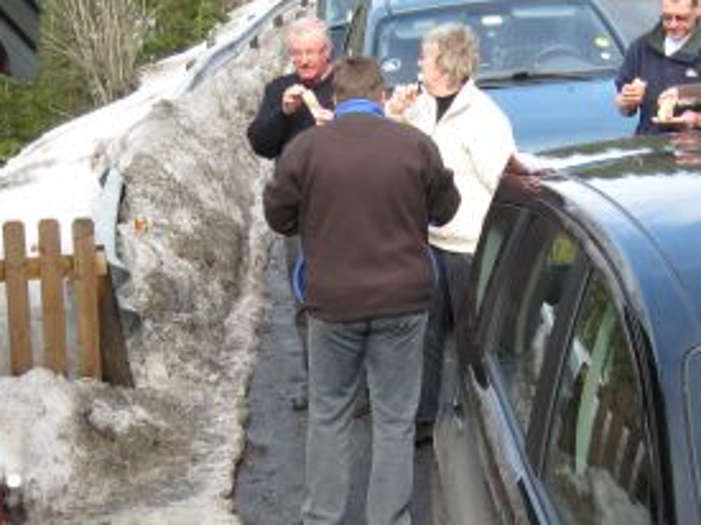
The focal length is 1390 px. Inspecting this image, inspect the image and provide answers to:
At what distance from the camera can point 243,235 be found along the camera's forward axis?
1100 centimetres

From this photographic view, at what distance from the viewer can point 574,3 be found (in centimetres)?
1011

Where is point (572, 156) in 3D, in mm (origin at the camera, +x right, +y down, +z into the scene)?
(699, -331, 4400)

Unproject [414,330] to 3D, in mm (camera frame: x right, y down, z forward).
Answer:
(253, 268, 5512)

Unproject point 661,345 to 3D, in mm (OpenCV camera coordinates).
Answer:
(603, 160, 2675)

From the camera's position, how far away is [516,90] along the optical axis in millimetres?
9135

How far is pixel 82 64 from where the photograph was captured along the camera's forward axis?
841 inches

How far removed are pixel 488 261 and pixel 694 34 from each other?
3.46 m

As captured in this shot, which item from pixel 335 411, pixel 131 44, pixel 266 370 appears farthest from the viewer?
pixel 131 44

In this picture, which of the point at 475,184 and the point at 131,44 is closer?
the point at 475,184

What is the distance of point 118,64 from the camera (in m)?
21.5

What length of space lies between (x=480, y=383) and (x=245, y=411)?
332cm

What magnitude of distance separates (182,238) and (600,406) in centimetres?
652

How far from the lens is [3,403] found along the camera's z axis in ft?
21.6

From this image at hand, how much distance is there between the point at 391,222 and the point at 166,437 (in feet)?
6.99

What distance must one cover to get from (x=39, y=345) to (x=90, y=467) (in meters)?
1.08

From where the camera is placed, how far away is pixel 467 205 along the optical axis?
617 centimetres

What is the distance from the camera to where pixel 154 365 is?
756 cm

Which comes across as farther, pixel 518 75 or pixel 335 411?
pixel 518 75

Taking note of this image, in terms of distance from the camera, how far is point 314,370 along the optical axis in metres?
5.56

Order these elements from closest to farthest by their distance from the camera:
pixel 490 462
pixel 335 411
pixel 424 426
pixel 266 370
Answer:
pixel 490 462 → pixel 335 411 → pixel 424 426 → pixel 266 370

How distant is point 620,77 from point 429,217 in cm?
269

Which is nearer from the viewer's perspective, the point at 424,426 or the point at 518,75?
the point at 424,426
